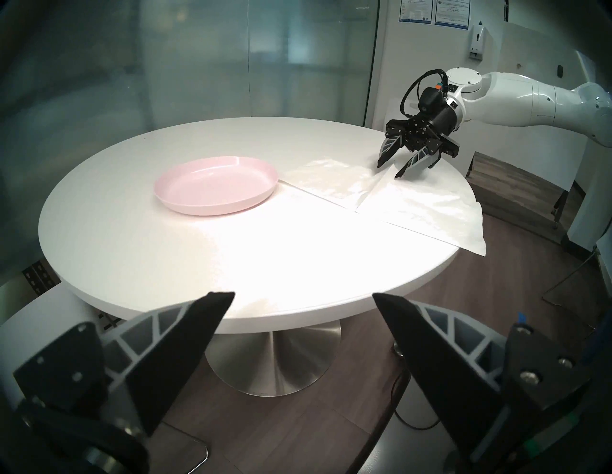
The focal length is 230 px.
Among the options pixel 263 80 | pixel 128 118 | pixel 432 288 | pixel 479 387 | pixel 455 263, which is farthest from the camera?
pixel 455 263

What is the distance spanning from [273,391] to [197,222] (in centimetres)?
74.8

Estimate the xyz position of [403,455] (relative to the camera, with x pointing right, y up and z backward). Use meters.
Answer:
(0.280, -0.626, -0.536)

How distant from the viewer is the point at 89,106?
0.583 m

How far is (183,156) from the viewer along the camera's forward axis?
1.570 feet

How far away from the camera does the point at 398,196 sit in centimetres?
36.0

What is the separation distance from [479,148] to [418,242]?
2.113m

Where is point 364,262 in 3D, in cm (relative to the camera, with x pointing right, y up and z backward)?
(6.1, -2.7, -23.5)

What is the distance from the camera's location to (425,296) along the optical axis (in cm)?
114.1

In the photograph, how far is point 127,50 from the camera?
58.7 centimetres

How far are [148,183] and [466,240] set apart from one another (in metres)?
0.484

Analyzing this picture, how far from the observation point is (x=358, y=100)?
6.081 ft

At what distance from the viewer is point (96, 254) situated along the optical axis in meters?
0.222

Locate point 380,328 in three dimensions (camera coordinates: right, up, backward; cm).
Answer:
(33.7, -41.7, -101.1)

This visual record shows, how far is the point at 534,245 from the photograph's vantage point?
155.9 cm

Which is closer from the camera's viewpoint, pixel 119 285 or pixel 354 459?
pixel 119 285

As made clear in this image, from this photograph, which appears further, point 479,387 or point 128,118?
point 128,118

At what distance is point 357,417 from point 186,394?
606 mm

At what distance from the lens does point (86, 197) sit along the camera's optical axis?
32.1 cm

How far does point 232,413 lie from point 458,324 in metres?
0.908

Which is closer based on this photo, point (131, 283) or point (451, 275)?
point (131, 283)

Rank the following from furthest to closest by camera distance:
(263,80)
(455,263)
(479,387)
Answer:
(455,263) → (263,80) → (479,387)

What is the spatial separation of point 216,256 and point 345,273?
130 mm
